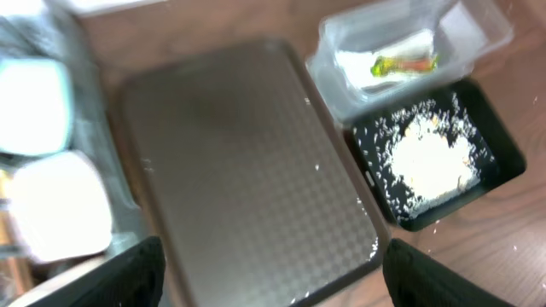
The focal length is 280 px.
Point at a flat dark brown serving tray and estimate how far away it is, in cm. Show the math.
Position in the image: (239, 170)
Opposite edges: (155, 216), (340, 148)
Size in pixels = √((340 - 155)² + (216 - 148)²) = 197 px
Actual size ≈ 28.9 cm
Depth = focal length · actual size / size in pixels = 280 · 28.9 / 197 = 41.1 cm
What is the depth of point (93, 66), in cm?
40.9
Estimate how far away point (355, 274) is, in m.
0.39
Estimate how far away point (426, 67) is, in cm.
49.5
